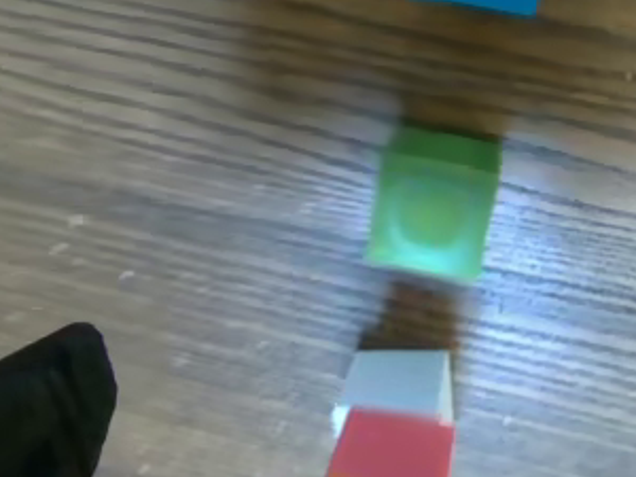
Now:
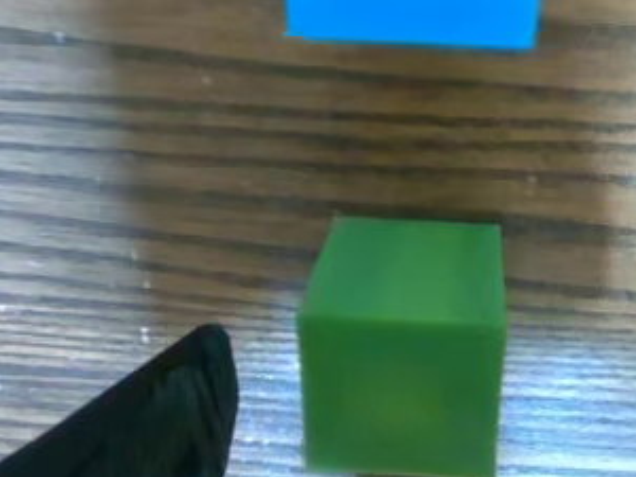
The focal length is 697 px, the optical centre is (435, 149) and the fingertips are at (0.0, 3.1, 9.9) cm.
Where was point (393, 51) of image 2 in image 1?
[452, 25]
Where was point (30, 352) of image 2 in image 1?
[178, 194]
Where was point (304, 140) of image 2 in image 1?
[390, 73]
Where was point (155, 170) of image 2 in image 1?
[294, 80]
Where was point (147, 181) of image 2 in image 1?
[287, 86]
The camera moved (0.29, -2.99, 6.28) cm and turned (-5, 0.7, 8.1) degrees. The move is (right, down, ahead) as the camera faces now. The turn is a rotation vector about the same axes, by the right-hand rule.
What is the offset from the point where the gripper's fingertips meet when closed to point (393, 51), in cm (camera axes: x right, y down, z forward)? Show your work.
Same point in image 1: (452, 25)
Lens distortion: small
Corrected for the turn = (452, 25) rotated by (5, -0.7, -8.1) degrees = (421, -39)
Shift in y = -39 − 51 = -90 px
Pixels from centre = -39 − 149 = -188 px
Depth = (focal length × move down − pixels from centre × move ahead) / shift = (697 × (-2.99) − (-188) × 6.28) / (-90) = (-2084.03 − (-1180.64)) / (-90) = -903.39 / (-90) = 10.0 cm
Right of the camera = (x − centre x) × depth / focal length = (393 − 435) × 10.0 / 697 = -0.6 cm
Down from the camera = (y − centre y) × depth / focal length = (51 − 149) × 10.0 / 697 = -1.4 cm
Offset = (right, down, depth) − fingertips = (-0.6, -1.4, 10.0) − (0.0, 3.1, 9.9) = (-0.6, -4.5, 0.1) cm
Would the fingertips close on that exact spot? no
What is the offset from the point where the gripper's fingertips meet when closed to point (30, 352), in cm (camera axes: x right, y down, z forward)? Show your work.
Same point in image 1: (178, 194)
Lens distortion: small
Corrected for the turn = (178, 194) rotated by (5, -0.7, -8.1) degrees = (174, 170)
Shift in y = 170 − 352 = -182 px
Pixels from centre = 170 − 149 = 21 px
Depth = (focal length × move down − pixels from centre × move ahead) / shift = (697 × (-2.99) − 21 × 6.28) / (-182) = (-2084.03 − 131.88) / (-182) = -2215.91 / (-182) = 12.2 cm
Right of the camera = (x − centre x) × depth / focal length = (30 − 435) × 12.2 / 697 = -7.1 cm
Down from the camera = (y − centre y) × depth / focal length = (352 − 149) × 12.2 / 697 = 3.6 cm
Offset = (right, down, depth) − fingertips = (-7.1, 3.6, 12.2) − (0.0, 3.1, 9.9) = (-7.1, 0.5, 2.3) cm
Would the fingertips close on that exact spot? no
